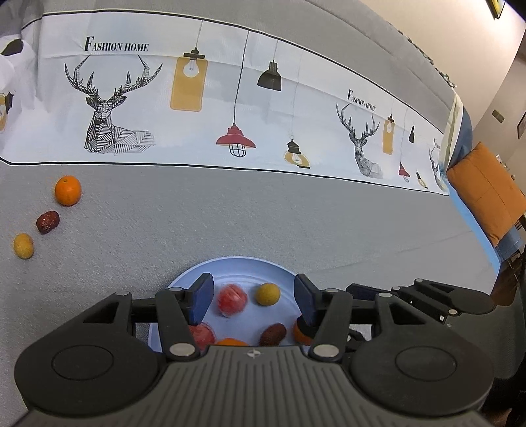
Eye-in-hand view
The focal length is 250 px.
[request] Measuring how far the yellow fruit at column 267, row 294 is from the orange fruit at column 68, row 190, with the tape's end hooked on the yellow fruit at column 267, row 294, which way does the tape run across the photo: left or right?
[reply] left
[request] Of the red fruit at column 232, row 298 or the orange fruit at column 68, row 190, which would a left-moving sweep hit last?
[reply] the orange fruit
